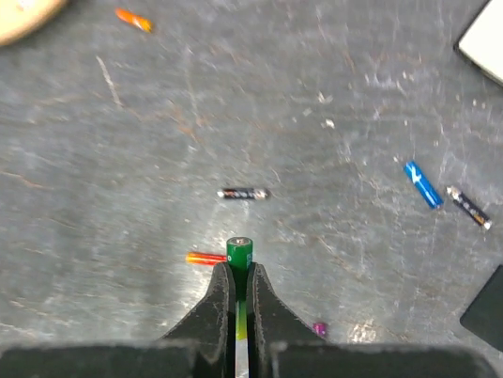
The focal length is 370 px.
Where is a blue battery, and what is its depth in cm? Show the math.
Pixel: (412, 169)
Endpoints: (407, 163), (438, 206)
Size in pixels = √((438 - 407)² + (206 - 163)²) = 53 px
Real size ≈ 4.2 cm
Distance from the camera = focal length × real size / size in pixels = 370 × 4.2 / 53 = 29.3 cm
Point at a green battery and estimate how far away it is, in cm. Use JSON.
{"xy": [239, 246], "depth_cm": 14.3}
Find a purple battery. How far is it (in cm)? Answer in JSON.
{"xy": [322, 333], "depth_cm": 8.0}
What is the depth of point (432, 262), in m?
0.293
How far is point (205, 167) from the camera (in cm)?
34.6
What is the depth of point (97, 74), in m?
0.385
